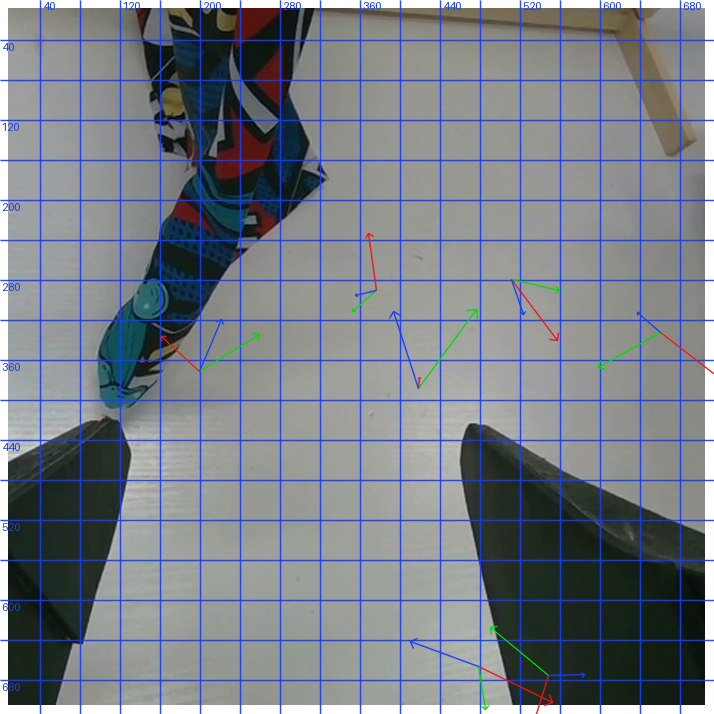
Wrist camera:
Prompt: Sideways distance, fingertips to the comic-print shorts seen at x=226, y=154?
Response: Left by 2.2 cm

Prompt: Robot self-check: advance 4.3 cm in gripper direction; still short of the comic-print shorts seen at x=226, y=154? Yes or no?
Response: Yes

